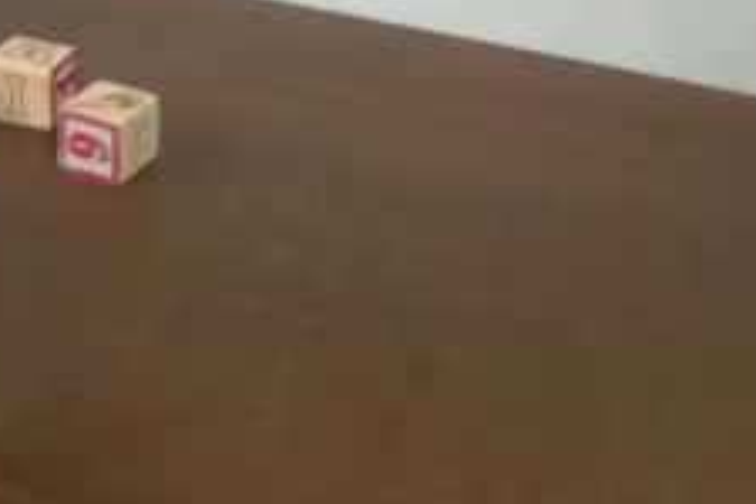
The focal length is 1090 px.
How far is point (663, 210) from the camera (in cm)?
50.2
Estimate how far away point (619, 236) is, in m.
0.476
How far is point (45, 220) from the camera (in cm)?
42.9
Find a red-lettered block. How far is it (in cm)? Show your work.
Pixel: (109, 122)
Endpoints: (58, 132), (159, 132)
Size in the image = 159 - 58 = 101 px
Physical size ≈ 4.1 cm
Distance from the camera = focal length * physical size / size in the image = 1090 * 4.1 / 101 = 44.2 cm
